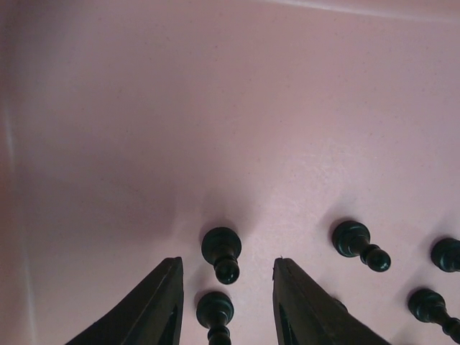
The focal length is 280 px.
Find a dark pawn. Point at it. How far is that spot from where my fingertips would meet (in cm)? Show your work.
Where the fingertips would meet: at (229, 275), depth ≈ 9.5 cm
Dark pawn: at (350, 236), depth ≈ 11.3 cm
Forward = object depth - fingertip depth = 11.3 - 9.5 = 1.8 cm
Right of the fingertips ≈ 4.9 cm
Down from the fingertips ≈ -0.9 cm
Straight-line distance = √(forward² + right² + down²) = √(1.8² + 4.9² + (-0.9)²) = 5.3 cm
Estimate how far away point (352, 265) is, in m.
0.124
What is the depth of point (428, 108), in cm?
11.2
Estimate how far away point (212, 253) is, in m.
0.106
